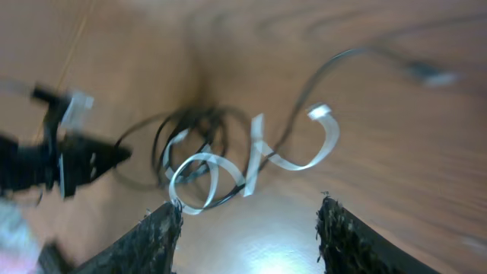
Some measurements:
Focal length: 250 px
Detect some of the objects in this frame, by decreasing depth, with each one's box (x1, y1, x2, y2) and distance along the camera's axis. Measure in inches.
1. black cable: [115, 48, 367, 210]; 17.8 in
2. white ribbon strip: [163, 104, 339, 215]; 13.6 in
3. black cable: [372, 13, 487, 43]; 11.0 in

